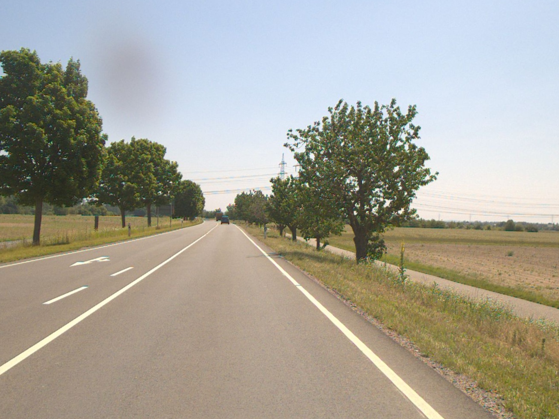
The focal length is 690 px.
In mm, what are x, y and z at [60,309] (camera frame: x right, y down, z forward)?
(-3607, 1572, 11272)

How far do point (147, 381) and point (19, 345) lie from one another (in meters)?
2.47

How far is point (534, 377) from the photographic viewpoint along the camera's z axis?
23.2ft

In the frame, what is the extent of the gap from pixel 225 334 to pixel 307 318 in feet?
6.25

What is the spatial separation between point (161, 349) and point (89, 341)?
105 cm

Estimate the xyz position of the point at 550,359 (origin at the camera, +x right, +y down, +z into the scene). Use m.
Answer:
(3.40, 1.79, 8.82)

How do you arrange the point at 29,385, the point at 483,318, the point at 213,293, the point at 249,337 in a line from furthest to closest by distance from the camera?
the point at 213,293 > the point at 483,318 > the point at 249,337 > the point at 29,385

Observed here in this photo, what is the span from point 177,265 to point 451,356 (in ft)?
48.5

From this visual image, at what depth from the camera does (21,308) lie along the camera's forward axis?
446 inches

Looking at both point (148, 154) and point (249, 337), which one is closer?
point (249, 337)

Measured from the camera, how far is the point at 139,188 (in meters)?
67.5

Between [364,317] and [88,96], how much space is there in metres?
30.0

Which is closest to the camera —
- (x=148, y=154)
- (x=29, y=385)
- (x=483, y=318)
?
(x=29, y=385)

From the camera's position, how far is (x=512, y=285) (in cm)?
3301

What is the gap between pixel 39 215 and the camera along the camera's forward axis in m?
35.7

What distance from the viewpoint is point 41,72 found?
35583 mm

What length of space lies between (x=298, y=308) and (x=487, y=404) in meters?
6.16

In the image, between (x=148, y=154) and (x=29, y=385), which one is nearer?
(x=29, y=385)

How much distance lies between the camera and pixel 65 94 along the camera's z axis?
114 feet

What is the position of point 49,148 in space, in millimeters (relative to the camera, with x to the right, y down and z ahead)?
(-12171, -3098, 36311)

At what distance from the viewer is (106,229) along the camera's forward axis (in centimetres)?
4792

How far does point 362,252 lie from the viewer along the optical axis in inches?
1149

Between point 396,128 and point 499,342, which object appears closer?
point 499,342
